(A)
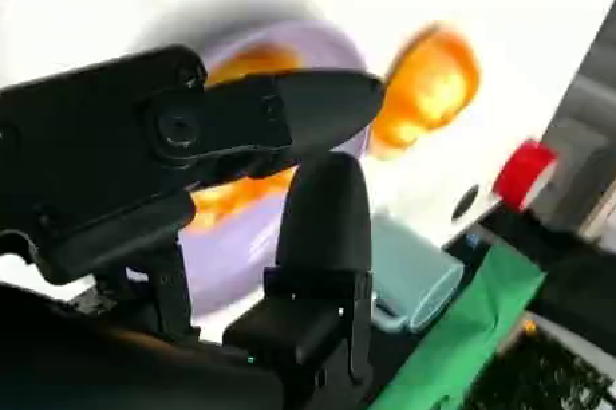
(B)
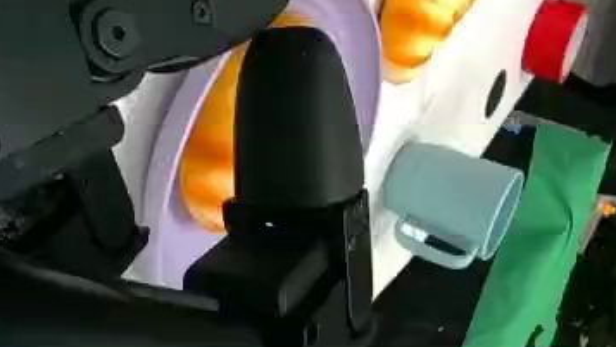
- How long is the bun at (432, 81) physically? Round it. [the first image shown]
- About 4 in.
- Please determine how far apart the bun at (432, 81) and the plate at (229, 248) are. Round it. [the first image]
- About 7 in.
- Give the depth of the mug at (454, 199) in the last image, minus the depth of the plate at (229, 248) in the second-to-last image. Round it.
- 7 in.
